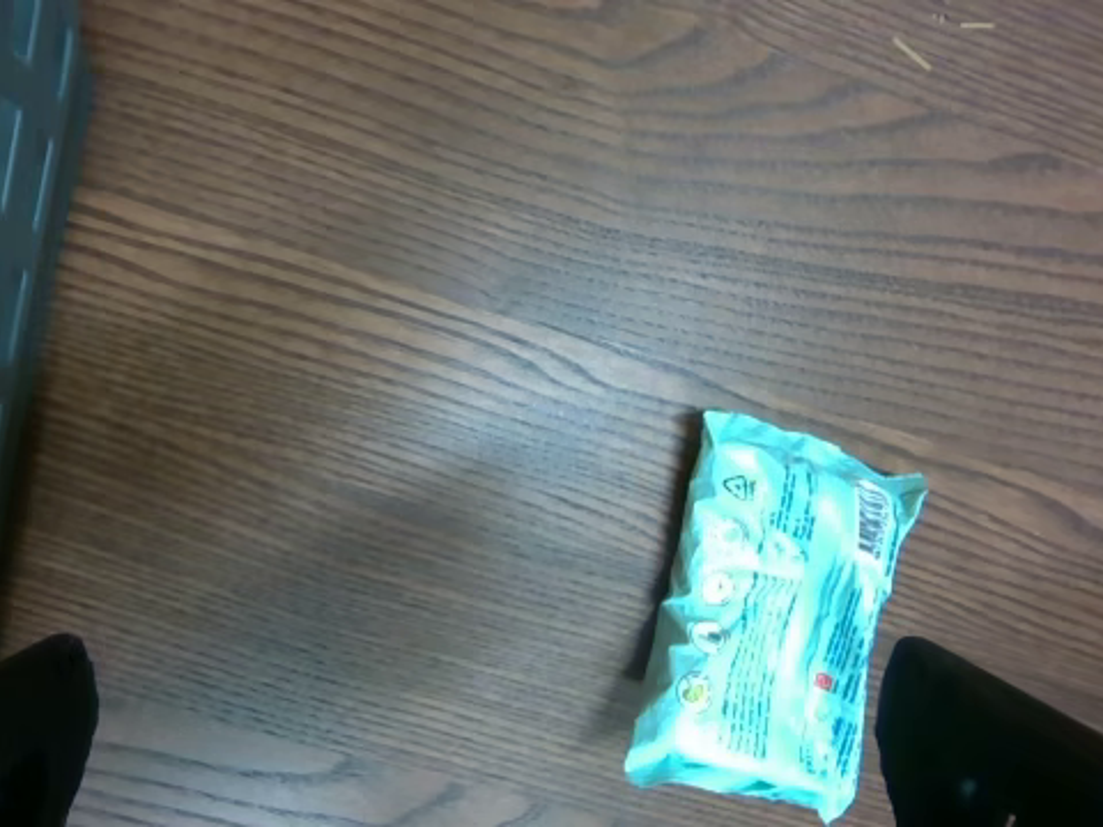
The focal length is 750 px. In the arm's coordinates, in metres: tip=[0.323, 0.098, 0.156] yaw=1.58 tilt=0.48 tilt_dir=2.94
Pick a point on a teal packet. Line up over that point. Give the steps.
Teal packet: pixel (803, 518)
Where the gripper would land: (422, 516)
Error right in the image: about 0.127 m
Error up in the image: about 0.002 m
Image right, in the arm's axes = (cos(yaw), sin(yaw)) = (cos(1.58), sin(1.58)) = (-0.009, 1.000)
Image up, in the arm's axes = (-sin(yaw), cos(yaw)) = (-1.000, -0.009)
Move = error right * image right + error up * image up = 0.127 * (-0.009, 1.000) + 0.002 * (-1.000, -0.009) = (-0.003, 0.127) m
New position = tip + move = (0.323, 0.098) + (-0.003, 0.127) = (0.320, 0.225) m
Distance to move = sqrt((-0.003)^2 + 0.127^2) = 0.127 m
Lined up to begin with (within 0.02 m)? 0.127 >= 0.02, so no
